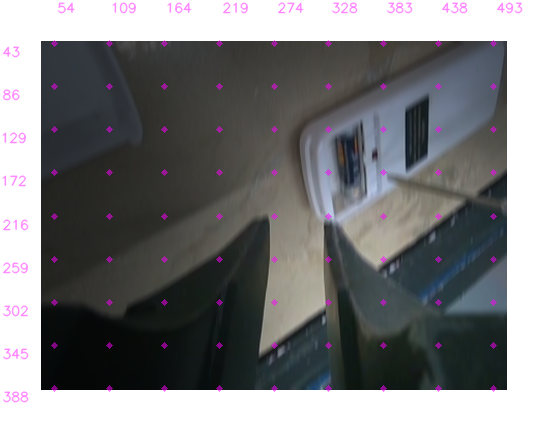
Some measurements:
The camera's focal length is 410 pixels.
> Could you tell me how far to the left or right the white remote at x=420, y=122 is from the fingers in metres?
Right: 0.057 m.
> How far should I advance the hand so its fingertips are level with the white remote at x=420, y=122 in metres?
0.060 m.
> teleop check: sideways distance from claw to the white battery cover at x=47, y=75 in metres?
Left: 0.063 m.
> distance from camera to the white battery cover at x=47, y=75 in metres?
0.106 m.
